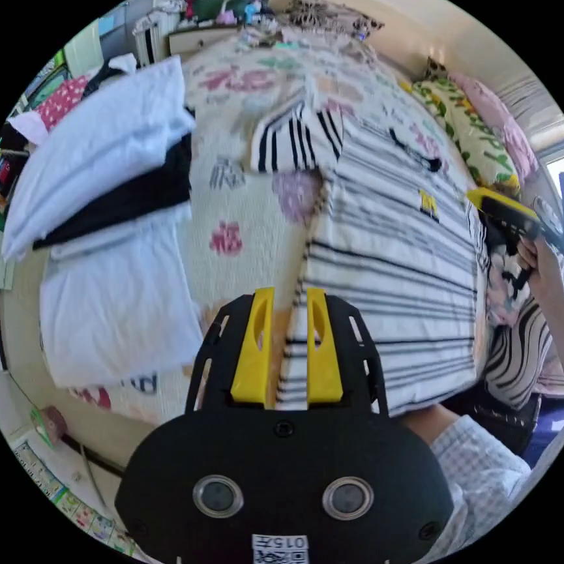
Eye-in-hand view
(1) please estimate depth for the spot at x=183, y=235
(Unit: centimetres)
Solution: 24.7 centimetres.
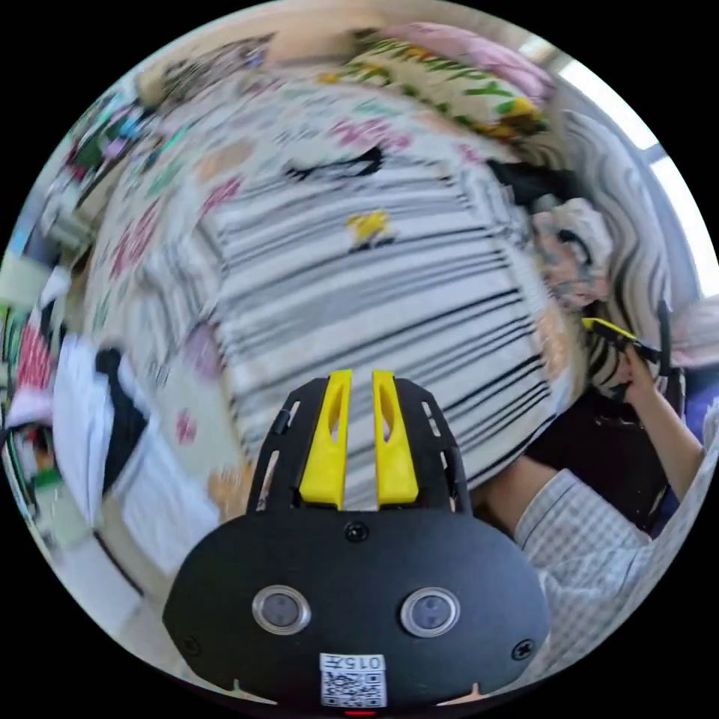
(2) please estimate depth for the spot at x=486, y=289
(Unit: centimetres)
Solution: 37.5 centimetres.
